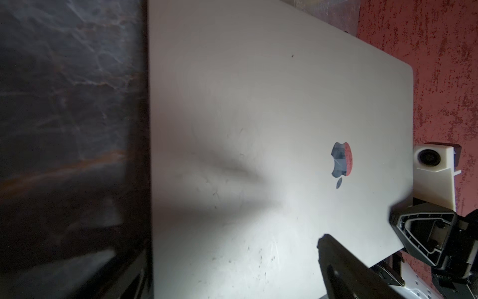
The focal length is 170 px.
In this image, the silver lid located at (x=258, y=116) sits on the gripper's right.
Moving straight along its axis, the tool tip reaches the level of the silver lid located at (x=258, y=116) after 4.5cm.
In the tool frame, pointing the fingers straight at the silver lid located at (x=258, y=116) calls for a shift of 1.4cm to the right and 5.5cm up.
